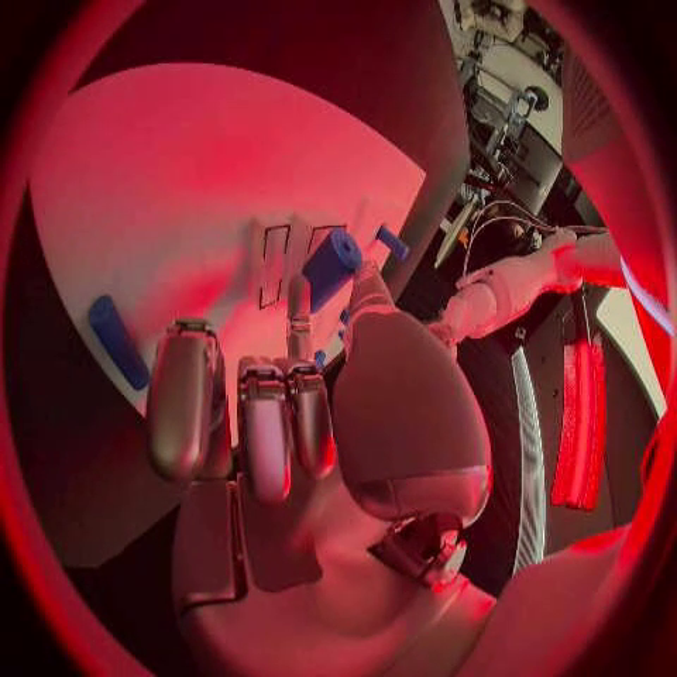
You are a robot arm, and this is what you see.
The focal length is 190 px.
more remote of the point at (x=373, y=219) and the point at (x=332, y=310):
The point at (x=332, y=310)
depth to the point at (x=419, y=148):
7.4 in
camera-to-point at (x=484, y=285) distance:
13.2 in
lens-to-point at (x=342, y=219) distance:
6.6 in
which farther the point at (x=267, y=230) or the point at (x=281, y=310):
The point at (x=281, y=310)
